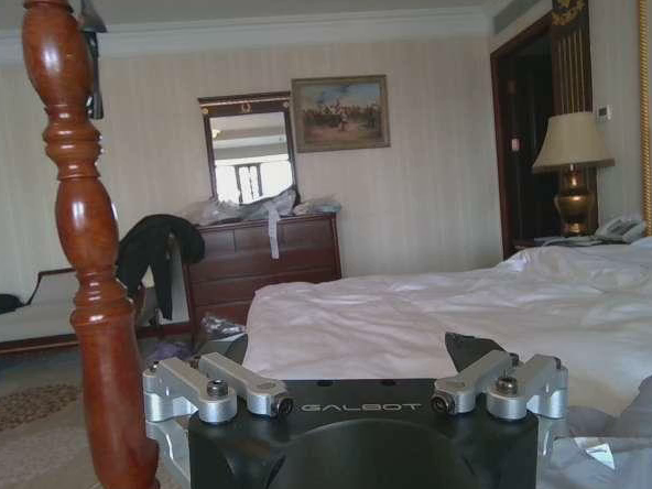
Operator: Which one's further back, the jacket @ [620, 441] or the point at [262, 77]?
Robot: the point at [262, 77]
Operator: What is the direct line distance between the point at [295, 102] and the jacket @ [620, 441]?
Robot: 3.51 metres
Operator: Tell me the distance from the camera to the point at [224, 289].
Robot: 3.21 metres
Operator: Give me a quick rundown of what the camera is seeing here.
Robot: It's a bedroom or hotel room with a bed covered in rumpled white bedding, and a turned wooden post up close on the left. Along the back wall there's a dark wooden dresser with plastic-wrapped stuff on top, a mirror and a framed painting. A black gripper with silver linkages fills the bottom of the frame.
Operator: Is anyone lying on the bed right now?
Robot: No, nobody's on it.
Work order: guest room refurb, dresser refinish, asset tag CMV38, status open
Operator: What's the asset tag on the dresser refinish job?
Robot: The asset tag is CMV38.
